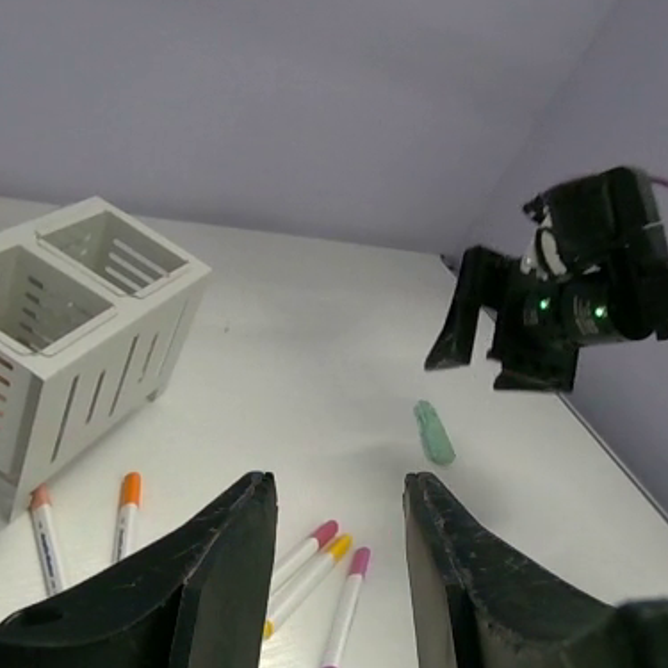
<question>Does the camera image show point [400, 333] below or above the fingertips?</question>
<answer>above</answer>
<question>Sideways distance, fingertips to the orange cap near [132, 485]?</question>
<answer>0.162 m left</answer>
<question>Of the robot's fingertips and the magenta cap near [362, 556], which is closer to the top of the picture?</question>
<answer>the robot's fingertips</answer>
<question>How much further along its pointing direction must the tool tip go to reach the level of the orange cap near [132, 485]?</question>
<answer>around 0.193 m</answer>
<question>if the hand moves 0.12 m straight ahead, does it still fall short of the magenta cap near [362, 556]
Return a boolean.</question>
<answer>true</answer>
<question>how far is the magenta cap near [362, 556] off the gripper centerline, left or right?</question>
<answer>0.005 m right</answer>
